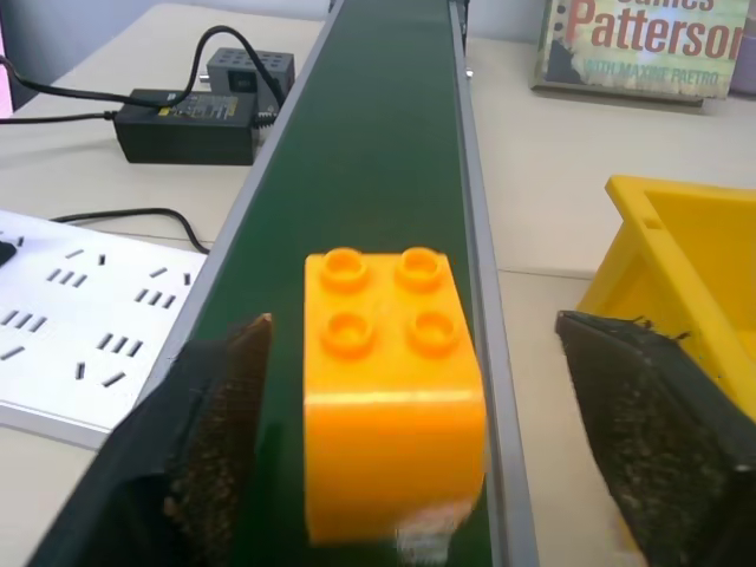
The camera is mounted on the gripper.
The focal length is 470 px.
- How long does the block seen at (389, 385) measure from end to end, in cm? Digits only.
= 5.8
- Would a 6.2 cm slot accommodate the block seen at (389, 385) widthwise?
= yes
- Not the pixel distance, the real one: how far is the conveyor seen at (356, 152) from the block seen at (389, 385), in cm? Digits only.
= 14.9
